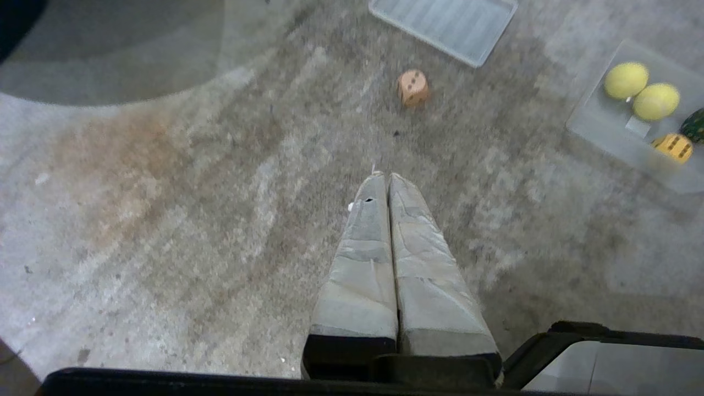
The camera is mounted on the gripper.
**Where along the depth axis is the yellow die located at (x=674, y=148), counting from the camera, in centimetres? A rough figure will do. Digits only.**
63

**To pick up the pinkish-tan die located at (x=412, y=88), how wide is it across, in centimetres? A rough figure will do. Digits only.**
5

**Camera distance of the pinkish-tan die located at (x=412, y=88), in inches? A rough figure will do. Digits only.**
26

